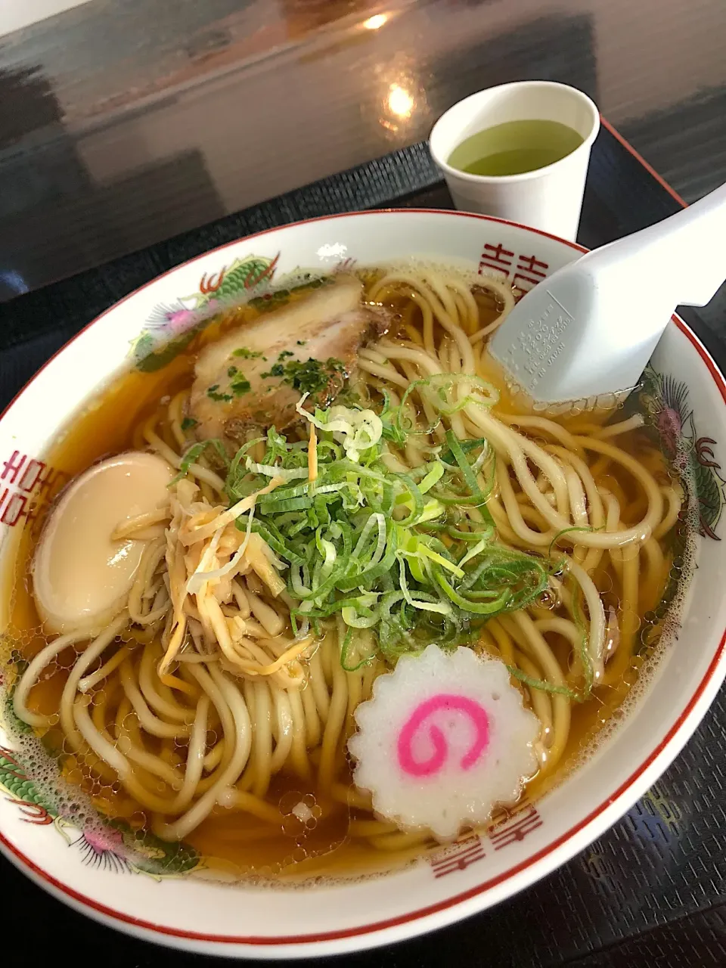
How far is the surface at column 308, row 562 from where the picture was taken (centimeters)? 31.7
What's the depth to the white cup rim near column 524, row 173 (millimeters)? 373
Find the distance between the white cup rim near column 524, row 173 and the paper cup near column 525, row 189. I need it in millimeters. 22
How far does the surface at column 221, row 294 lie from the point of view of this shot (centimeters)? 40.5
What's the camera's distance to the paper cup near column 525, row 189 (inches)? 14.0
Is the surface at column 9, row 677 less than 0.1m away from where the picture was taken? No.
